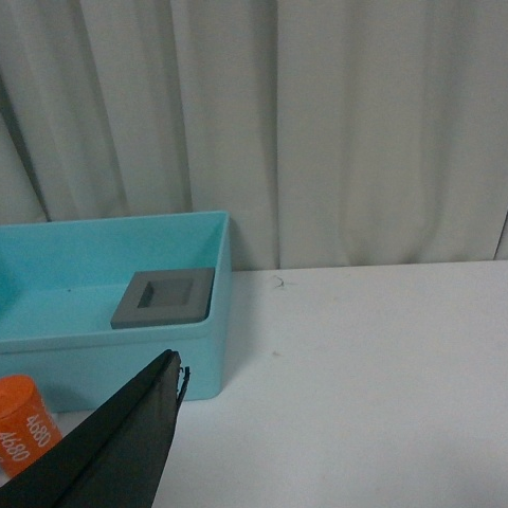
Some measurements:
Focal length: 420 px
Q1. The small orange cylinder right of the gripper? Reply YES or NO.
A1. NO

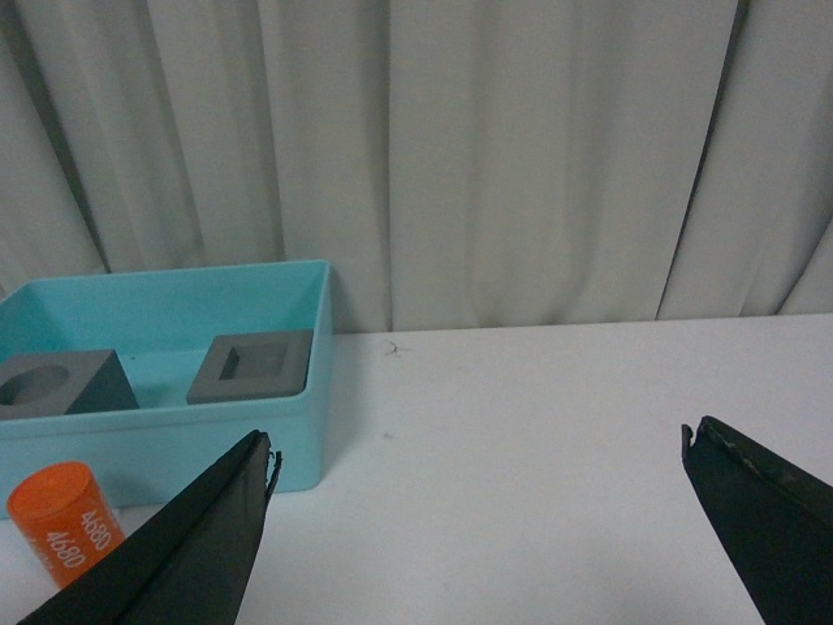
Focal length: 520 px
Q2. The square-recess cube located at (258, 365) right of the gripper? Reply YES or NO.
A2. NO

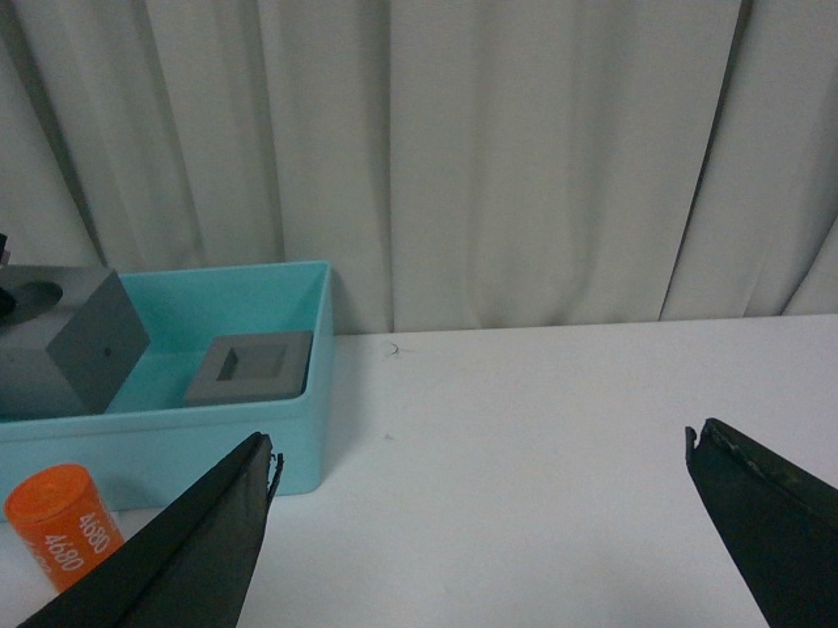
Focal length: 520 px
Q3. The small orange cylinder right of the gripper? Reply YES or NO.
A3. NO

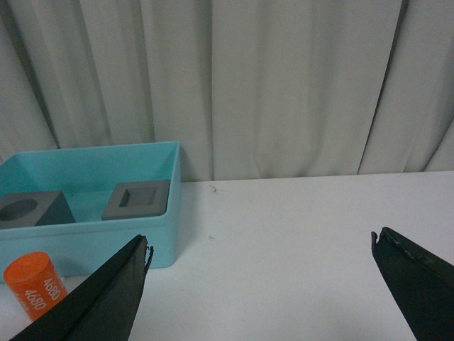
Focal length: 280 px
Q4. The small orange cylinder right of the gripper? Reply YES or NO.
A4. NO

